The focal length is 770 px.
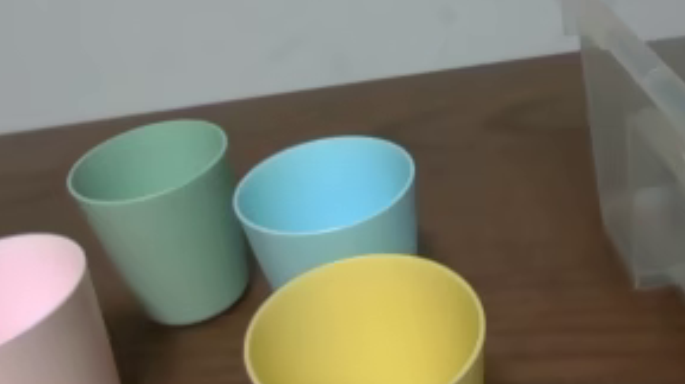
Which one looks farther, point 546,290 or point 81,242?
point 81,242

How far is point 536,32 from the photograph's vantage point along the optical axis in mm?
574

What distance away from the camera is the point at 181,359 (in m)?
0.377

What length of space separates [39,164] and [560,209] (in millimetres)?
385

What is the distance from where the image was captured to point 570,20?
1.031 feet

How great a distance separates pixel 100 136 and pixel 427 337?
41.4cm

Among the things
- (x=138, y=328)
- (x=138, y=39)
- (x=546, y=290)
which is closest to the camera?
(x=546, y=290)

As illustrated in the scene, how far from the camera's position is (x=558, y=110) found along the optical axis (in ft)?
1.697

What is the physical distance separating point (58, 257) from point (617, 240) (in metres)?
0.255

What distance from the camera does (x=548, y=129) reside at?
0.497 meters

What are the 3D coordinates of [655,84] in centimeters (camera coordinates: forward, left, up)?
(23.5, -9.9, 3.4)

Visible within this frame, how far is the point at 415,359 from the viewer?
0.922ft

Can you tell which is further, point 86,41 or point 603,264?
point 86,41

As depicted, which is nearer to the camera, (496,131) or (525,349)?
(525,349)

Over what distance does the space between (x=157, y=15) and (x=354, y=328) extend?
38.3cm

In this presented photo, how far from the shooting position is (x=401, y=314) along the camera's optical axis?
0.276 meters

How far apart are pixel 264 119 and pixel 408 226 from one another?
0.929ft

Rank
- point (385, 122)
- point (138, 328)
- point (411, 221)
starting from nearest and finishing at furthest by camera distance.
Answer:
1. point (411, 221)
2. point (138, 328)
3. point (385, 122)

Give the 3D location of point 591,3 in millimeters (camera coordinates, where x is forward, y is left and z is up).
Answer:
(303, -101, 76)

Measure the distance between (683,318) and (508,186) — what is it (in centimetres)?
14.2

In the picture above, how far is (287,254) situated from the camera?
30.6 centimetres

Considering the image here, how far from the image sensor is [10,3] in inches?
23.35

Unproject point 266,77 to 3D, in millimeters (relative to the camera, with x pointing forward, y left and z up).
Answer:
(609, 57, 89)
